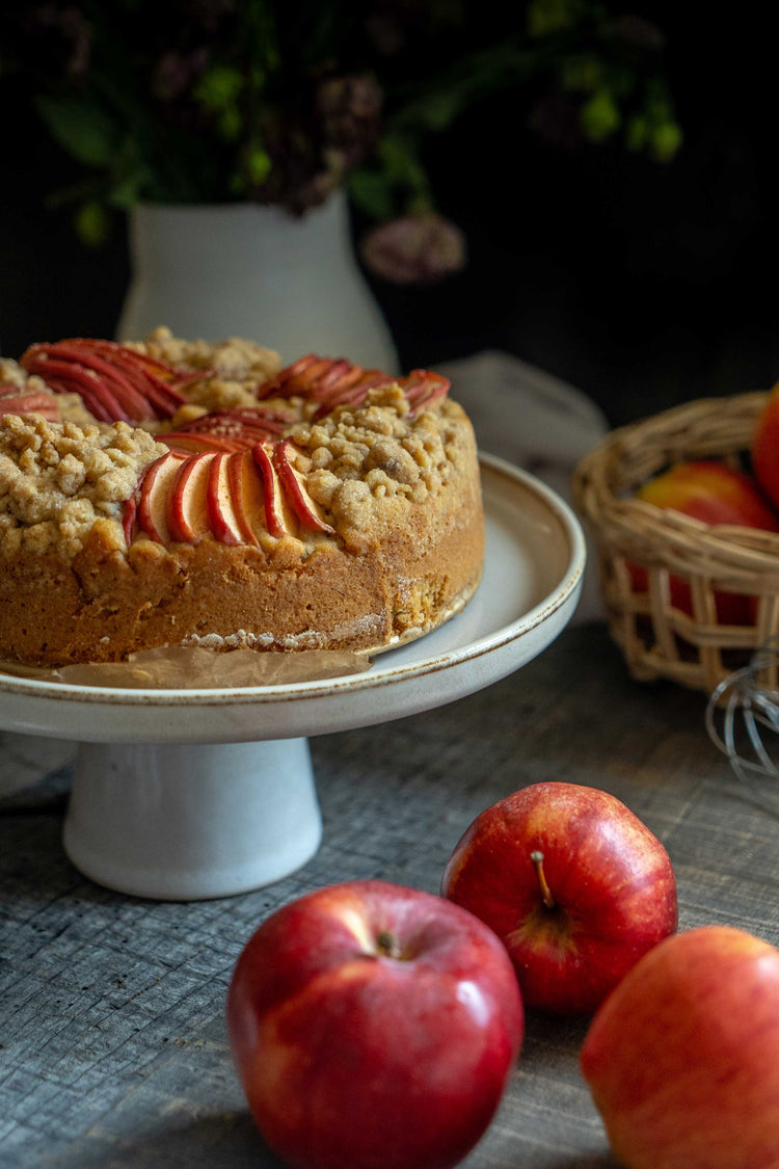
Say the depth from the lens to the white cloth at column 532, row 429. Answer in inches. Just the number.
37.3
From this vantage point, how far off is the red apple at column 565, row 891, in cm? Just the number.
57.9
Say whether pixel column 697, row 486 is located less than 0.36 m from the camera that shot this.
No
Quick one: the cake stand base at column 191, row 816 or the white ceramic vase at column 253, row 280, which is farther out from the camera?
white ceramic vase
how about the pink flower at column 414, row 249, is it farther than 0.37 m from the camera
Yes
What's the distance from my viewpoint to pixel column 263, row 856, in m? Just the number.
0.667
